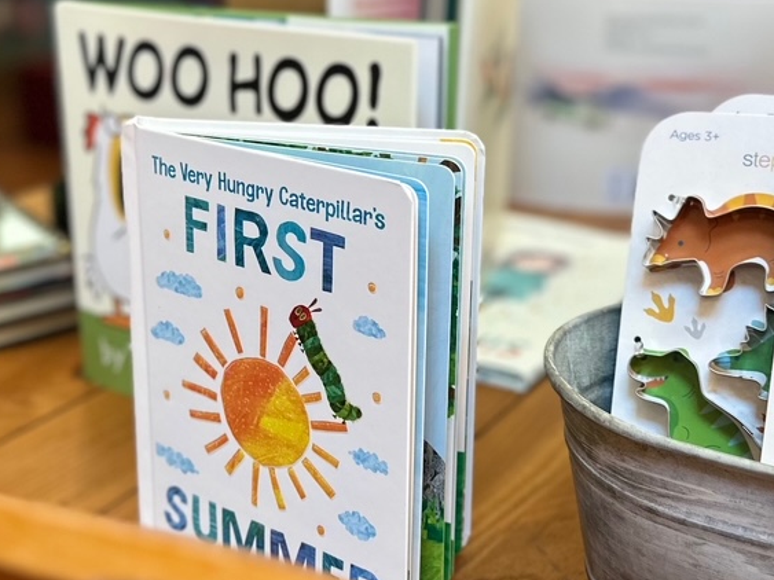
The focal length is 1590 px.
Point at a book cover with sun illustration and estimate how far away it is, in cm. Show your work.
Pixel: (279, 355)
Edges: (226, 143), (338, 576)
Apparent size = √((338 - 226)² + (576 - 143)²) = 447 px
True size ≈ 20.3 cm
Depth = focal length · true size / apparent size = 1590 · 20.3 / 447 = 72.2 cm
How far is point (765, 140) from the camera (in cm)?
69.9
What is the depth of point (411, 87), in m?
0.850
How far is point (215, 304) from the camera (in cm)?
74.0
